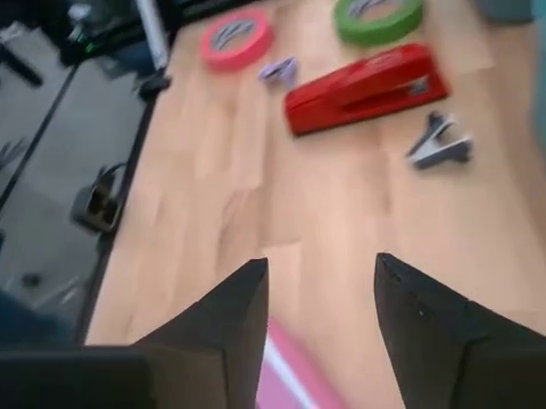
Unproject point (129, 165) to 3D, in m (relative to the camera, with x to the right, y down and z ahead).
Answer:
(-0.206, -0.056, 0.538)

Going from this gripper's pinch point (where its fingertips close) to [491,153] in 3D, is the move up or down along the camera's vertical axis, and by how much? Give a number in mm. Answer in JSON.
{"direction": "up", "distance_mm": 67}

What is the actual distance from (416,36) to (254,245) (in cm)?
33.7

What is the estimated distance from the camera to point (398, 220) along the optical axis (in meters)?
0.34

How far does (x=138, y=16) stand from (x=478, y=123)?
69.8cm

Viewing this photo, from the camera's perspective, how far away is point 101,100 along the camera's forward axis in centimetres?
68.1

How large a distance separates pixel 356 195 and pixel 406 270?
0.29m

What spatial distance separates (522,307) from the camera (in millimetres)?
268

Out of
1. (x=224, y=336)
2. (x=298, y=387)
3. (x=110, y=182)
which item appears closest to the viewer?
(x=224, y=336)

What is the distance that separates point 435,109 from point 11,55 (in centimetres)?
75.2

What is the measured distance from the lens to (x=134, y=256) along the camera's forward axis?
44.0 cm

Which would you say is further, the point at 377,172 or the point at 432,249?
the point at 377,172

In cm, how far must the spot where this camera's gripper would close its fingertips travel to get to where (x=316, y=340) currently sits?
22.5

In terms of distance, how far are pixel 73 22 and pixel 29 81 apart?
0.15 metres

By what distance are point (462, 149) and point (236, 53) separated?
359mm

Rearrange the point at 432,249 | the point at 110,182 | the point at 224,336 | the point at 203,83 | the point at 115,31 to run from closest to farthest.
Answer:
the point at 224,336 → the point at 432,249 → the point at 110,182 → the point at 203,83 → the point at 115,31

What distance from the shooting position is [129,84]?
67.2 centimetres

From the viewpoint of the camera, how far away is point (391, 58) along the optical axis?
37.0cm

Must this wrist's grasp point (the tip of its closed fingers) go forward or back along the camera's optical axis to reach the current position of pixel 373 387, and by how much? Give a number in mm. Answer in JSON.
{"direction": "forward", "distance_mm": 168}

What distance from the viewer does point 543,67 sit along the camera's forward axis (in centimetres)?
26.6

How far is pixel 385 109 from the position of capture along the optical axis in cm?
40.3

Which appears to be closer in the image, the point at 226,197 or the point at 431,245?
the point at 431,245

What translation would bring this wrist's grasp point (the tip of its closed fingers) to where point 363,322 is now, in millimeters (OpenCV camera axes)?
(61, 80, 196)

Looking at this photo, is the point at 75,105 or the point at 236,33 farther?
the point at 75,105

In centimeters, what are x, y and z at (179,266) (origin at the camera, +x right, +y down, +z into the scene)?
(-10.2, 6.8, 40.7)

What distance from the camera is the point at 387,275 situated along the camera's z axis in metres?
0.09

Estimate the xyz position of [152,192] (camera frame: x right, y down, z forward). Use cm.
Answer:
(-15.5, -1.5, 48.7)
